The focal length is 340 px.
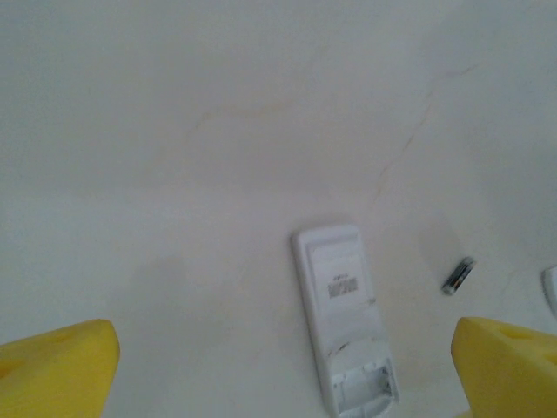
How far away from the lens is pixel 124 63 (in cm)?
24.8

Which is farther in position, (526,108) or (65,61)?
(526,108)

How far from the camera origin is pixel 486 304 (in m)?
0.314

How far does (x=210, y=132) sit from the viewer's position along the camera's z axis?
259mm

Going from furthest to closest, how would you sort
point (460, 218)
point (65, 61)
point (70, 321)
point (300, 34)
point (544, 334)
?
point (460, 218)
point (300, 34)
point (65, 61)
point (70, 321)
point (544, 334)

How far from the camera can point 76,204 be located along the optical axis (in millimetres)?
222

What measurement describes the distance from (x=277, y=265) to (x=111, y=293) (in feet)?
0.373

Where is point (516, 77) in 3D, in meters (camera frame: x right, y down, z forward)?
(0.270, -0.148, 0.384)

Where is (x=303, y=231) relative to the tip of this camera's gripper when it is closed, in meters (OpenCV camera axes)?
(0.016, -0.018, 0.162)

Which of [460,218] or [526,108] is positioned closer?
[460,218]

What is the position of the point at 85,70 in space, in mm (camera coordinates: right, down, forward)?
(-136, -97, 238)

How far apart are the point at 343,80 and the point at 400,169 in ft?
0.313

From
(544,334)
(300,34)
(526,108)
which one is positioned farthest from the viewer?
(526,108)

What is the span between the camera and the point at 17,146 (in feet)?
0.712

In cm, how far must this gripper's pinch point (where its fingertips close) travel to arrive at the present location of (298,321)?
16.9

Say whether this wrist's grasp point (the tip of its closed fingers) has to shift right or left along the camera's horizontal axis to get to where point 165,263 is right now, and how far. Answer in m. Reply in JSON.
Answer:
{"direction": "left", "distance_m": 0.079}

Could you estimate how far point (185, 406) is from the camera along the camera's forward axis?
0.727 feet

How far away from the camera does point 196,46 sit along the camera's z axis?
0.878ft

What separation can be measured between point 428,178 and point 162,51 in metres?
0.253

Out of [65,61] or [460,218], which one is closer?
[65,61]

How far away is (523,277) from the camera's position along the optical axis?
334 mm

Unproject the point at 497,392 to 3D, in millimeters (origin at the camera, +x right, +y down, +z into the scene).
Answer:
(49, 41, 76)

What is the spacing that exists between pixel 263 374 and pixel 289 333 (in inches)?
1.33

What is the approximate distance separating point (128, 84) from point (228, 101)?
0.240 ft

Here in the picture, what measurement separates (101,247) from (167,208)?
0.049 meters

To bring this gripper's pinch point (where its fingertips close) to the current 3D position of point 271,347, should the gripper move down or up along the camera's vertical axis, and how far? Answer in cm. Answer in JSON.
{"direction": "down", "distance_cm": 6.5}

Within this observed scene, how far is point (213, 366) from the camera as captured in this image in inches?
9.09
